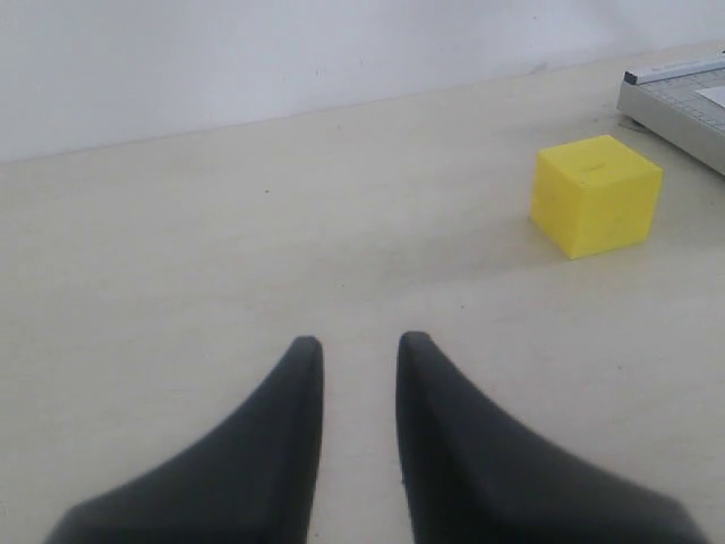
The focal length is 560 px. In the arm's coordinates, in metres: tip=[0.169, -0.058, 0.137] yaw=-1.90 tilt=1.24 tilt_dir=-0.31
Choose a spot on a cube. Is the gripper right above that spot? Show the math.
Cube: pixel (595, 196)
Where the gripper would land: below the picture
Gap right in the picture ≈ 0.148 m
Gap up in the picture ≈ 0.240 m
Picture right, in the arm's axes = (cos(yaw), sin(yaw)) = (cos(-1.90), sin(-1.90)) = (-0.323, -0.946)
Picture up, in the arm's axes = (-sin(yaw), cos(yaw)) = (0.946, -0.323)
Move = gap right × picture right + gap up × picture up = 0.148 × (-0.323, -0.946) + 0.240 × (0.946, -0.323) = (0.179, -0.218) m
New position = tip + move = (0.169, -0.058) + (0.179, -0.218) = (0.348, -0.276) m
Distance to move = √(0.179² + (-0.218)²) = 0.282 m
Lined up (within 0.02 m)? 0.282 ≥ 0.02, so no
